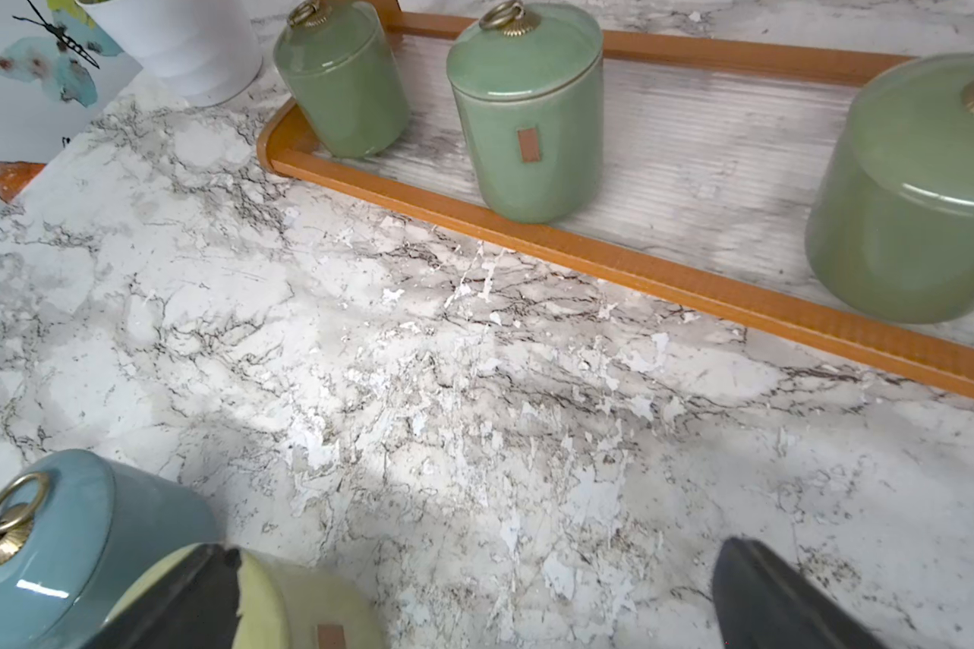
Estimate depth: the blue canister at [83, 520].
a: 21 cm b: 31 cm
a: 21 cm
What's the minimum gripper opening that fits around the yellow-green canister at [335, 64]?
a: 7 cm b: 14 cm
a: 7 cm
